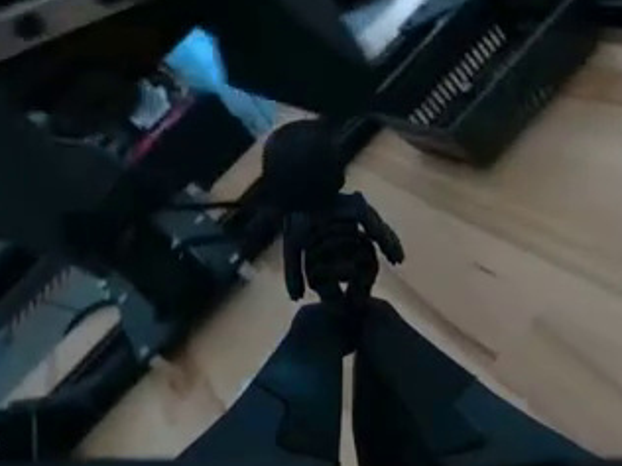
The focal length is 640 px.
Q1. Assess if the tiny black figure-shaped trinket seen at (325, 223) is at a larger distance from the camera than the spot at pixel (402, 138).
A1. No.

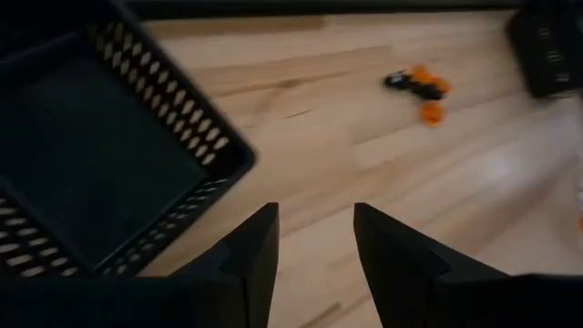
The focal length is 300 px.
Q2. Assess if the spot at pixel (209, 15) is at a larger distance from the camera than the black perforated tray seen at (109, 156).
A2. Yes.

